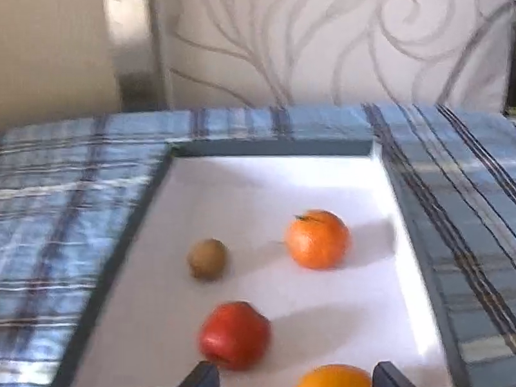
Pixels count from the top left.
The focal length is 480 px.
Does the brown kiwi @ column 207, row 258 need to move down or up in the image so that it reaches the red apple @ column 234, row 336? down
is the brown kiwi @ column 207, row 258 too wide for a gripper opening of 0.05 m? Nope
